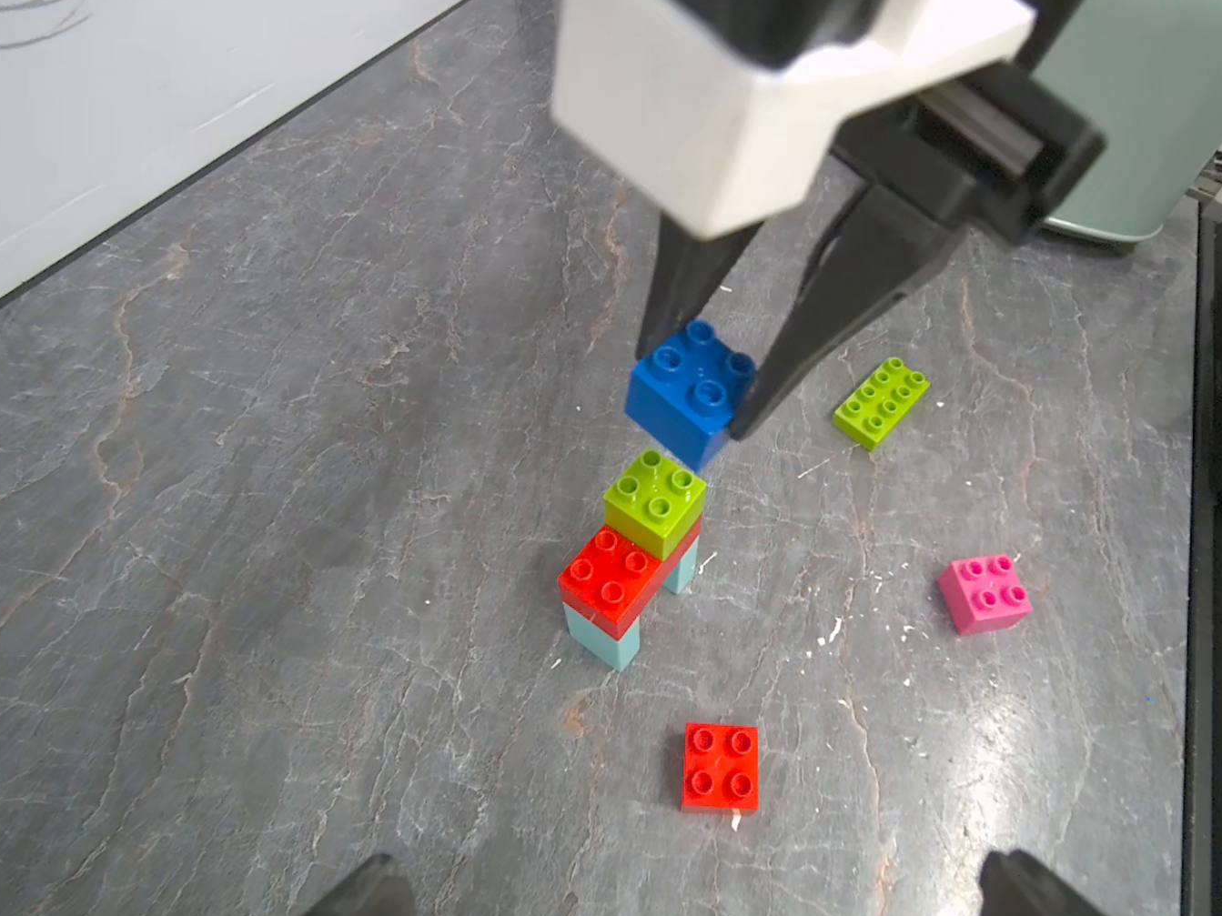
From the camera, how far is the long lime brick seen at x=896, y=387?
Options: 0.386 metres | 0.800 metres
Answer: 0.386 metres
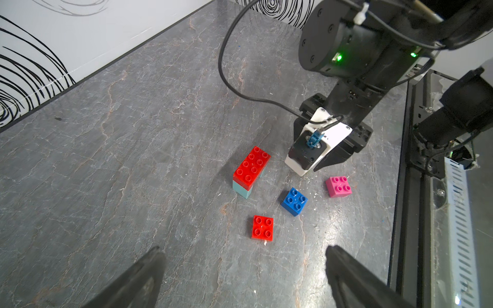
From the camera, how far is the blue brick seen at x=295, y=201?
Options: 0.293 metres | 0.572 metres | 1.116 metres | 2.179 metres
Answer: 0.293 metres
